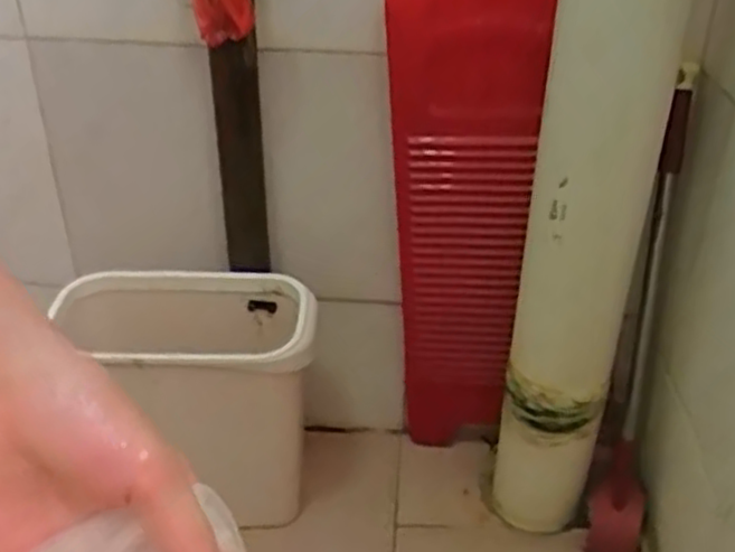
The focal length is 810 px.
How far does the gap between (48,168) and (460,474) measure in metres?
0.608

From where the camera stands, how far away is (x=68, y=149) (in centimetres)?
89.0

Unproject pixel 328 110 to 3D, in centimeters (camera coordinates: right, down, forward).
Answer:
(-4.1, -17.4, 85.6)

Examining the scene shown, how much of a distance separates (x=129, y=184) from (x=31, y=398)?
0.636 meters

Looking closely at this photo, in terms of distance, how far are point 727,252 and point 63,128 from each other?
0.698 metres

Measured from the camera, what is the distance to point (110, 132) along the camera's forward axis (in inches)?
34.67

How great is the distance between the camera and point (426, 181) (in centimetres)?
86.2

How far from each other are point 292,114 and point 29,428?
0.620 metres

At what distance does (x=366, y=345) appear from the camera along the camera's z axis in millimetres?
1001

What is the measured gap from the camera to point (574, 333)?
2.658 ft

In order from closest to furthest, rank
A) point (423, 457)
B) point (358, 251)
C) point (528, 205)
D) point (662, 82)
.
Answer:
point (662, 82) → point (528, 205) → point (358, 251) → point (423, 457)

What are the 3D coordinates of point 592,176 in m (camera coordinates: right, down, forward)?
(0.211, -0.094, 0.752)

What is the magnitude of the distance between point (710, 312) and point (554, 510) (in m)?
0.306

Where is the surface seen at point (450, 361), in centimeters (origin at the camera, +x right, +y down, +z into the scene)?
(9.6, 9.9, 93.4)

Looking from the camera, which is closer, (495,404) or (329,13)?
(329,13)

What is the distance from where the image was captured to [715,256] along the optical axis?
804mm

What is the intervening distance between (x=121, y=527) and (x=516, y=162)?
1.960ft

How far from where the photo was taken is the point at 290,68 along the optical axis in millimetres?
845

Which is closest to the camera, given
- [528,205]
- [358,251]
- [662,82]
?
[662,82]

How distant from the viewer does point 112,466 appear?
0.300 meters

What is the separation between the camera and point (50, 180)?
90.2 cm

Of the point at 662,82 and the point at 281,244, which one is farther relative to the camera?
the point at 281,244
